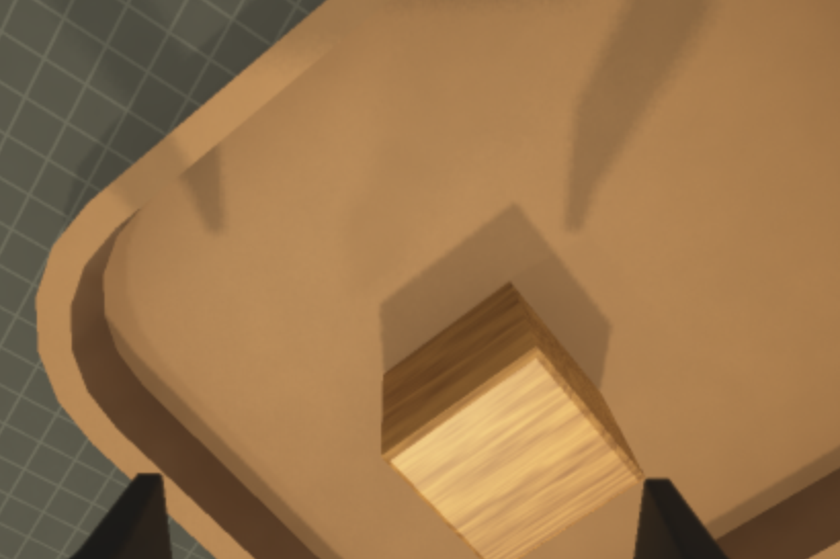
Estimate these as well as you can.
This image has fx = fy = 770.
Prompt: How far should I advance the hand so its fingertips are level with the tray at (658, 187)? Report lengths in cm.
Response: Close to 7.1 centimetres.

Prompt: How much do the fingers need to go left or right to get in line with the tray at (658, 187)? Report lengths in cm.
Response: Something like 5.7 centimetres right.

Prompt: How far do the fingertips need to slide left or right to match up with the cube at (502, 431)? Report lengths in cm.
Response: It comes to 1.9 centimetres right.

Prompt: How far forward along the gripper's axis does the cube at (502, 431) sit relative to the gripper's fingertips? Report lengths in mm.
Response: Close to 33 millimetres.

